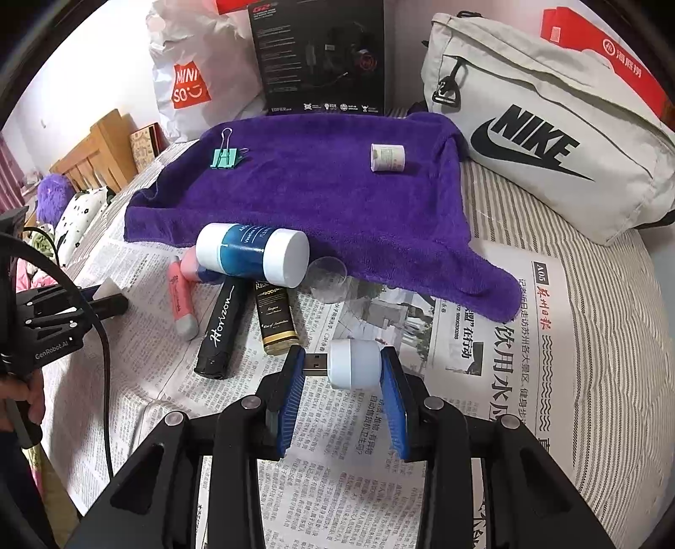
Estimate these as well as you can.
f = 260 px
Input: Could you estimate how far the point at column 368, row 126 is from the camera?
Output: approximately 270 mm
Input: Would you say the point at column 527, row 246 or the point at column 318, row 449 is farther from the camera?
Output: the point at column 527, row 246
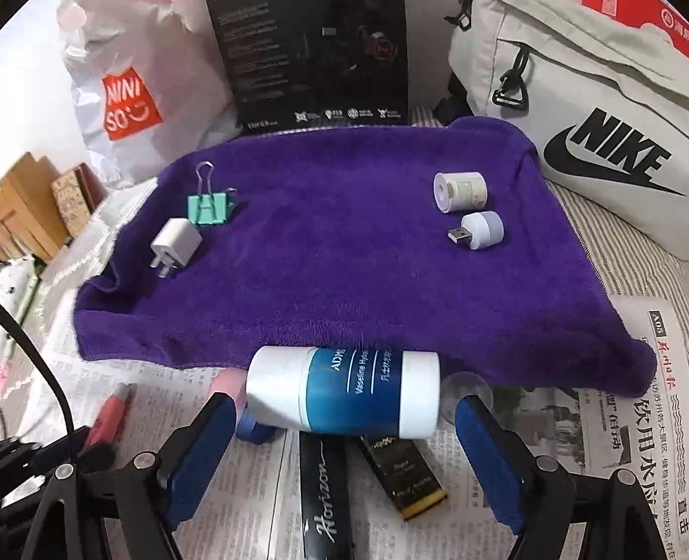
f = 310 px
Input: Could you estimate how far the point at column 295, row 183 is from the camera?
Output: approximately 267 mm
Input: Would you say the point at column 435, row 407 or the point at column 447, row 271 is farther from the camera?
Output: the point at column 447, row 271
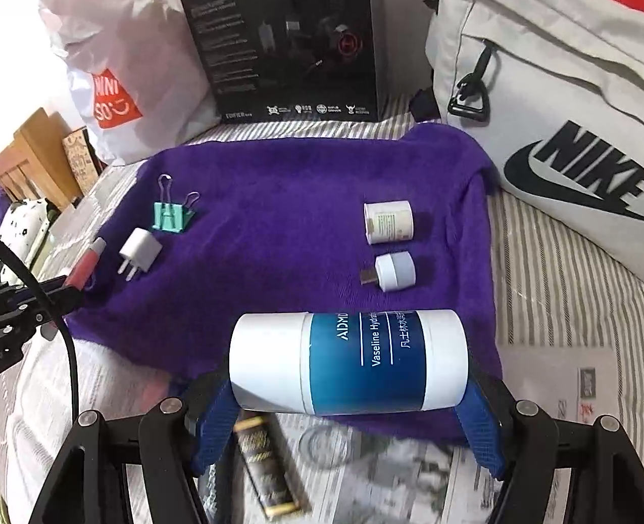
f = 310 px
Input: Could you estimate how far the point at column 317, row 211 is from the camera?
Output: approximately 254 mm
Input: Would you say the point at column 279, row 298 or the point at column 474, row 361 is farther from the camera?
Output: the point at column 279, row 298
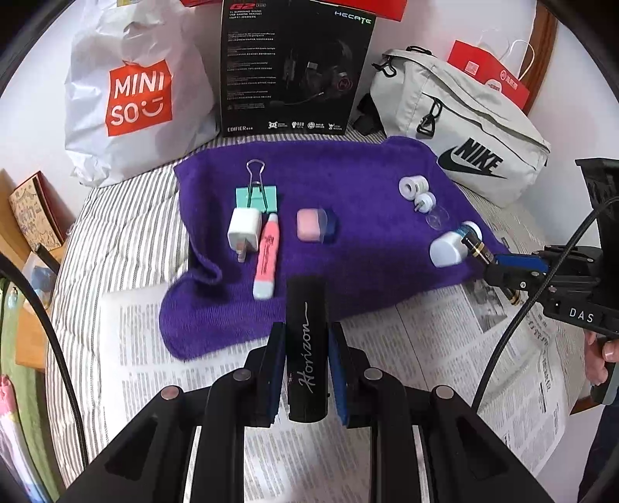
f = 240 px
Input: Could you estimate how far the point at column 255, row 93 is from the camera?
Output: approximately 269 mm
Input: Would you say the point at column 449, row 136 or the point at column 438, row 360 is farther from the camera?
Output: the point at column 449, row 136
